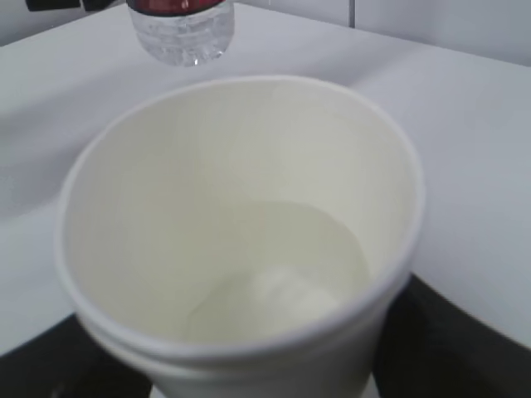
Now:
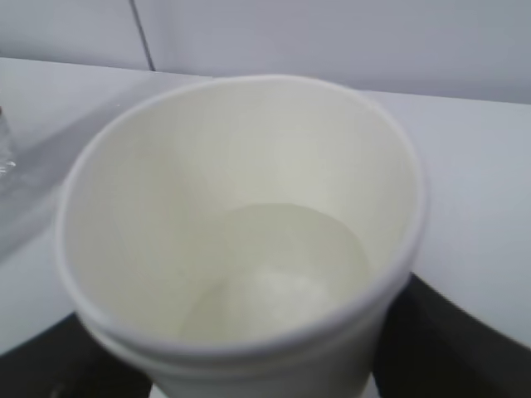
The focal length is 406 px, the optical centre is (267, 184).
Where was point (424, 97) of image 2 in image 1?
out of view
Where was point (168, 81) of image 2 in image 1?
[370, 46]
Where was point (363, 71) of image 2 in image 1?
out of view
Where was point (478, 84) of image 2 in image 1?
out of view
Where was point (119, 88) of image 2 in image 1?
[320, 46]
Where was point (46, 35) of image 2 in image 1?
out of view
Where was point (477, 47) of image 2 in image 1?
out of view
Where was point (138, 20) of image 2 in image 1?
out of view
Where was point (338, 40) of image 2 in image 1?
out of view
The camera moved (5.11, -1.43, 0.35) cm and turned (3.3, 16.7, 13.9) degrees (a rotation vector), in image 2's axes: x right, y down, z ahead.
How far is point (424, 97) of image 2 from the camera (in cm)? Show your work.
Same point in image 1: out of view, so can't triangulate
Depth ≈ 31.5 cm
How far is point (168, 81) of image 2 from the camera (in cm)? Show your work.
Same point in image 1: (370, 46)
Lens distortion: small
With the camera's turn undone = (370, 46) rotated by (-3.3, -16.7, -13.9) degrees = (218, 68)
Shift in x = 218 - 168 = 50 px
Pixels from centre = 218 - 267 = -49 px
Depth = (focal length * move right - pixels from centre * move ahead) / shift = (406 * 5.11 - (-49) * 0.35) / 50 = (2074.66 - (-17.15)) / 50 = 2091.81 / 50 = 41.8 cm
